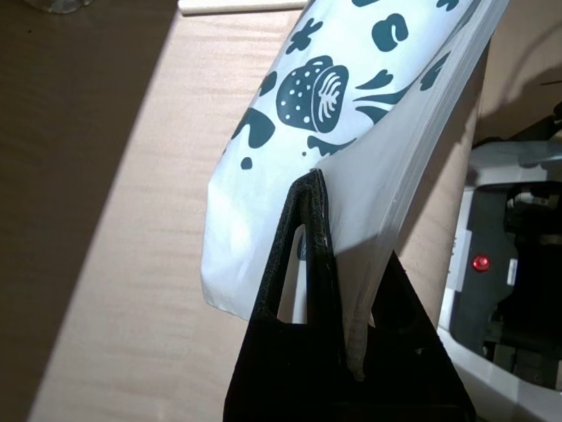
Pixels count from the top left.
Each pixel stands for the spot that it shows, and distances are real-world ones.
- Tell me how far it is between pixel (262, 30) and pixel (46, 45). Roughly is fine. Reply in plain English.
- My estimate is 155 millimeters.
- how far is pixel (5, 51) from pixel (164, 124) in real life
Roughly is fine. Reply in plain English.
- About 139 millimeters.
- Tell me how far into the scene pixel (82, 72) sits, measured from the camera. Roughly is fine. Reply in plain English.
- Around 307 millimeters.
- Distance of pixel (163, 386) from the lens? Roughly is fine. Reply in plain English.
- Approximately 247 millimeters.
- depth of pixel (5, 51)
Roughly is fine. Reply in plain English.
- It's roughly 321 millimeters from the lens.
